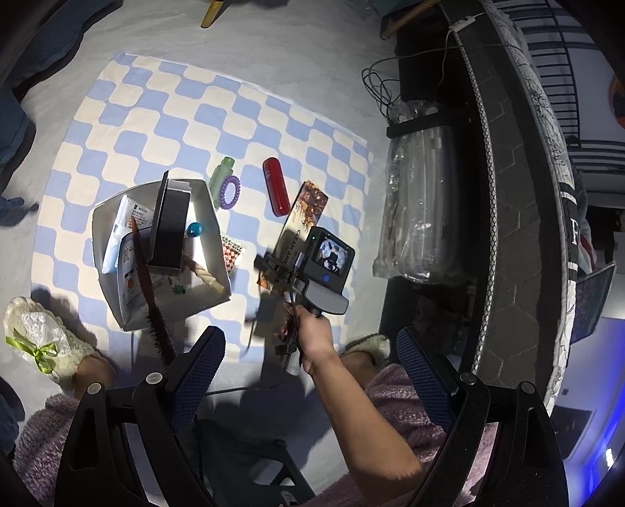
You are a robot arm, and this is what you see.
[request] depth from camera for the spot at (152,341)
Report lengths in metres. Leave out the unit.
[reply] 0.344
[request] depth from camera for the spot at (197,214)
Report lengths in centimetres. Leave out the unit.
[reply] 37.6
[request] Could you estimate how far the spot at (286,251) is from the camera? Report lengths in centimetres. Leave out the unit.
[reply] 48.9
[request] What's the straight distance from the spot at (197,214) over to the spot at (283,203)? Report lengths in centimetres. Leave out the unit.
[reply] 16.2
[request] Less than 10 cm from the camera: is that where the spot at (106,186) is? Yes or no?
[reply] No.
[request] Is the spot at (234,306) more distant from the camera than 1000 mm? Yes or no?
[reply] No.
